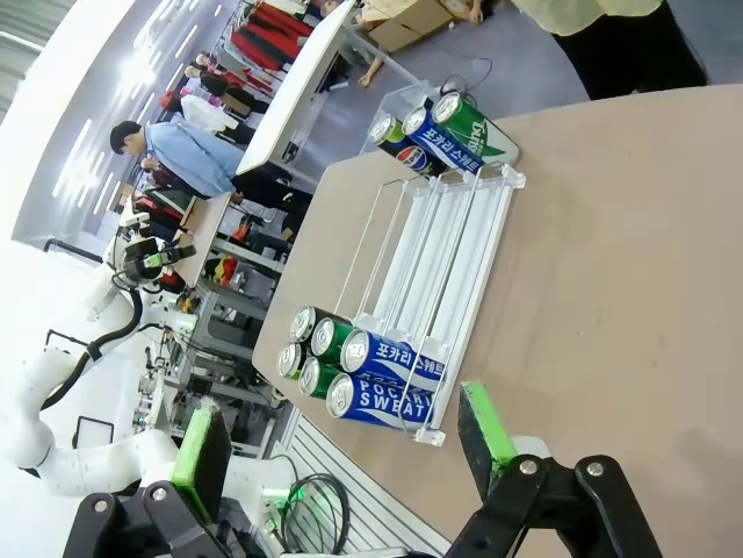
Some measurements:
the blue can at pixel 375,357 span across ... 5.0cm
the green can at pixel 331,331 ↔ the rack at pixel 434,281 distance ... 17.8cm
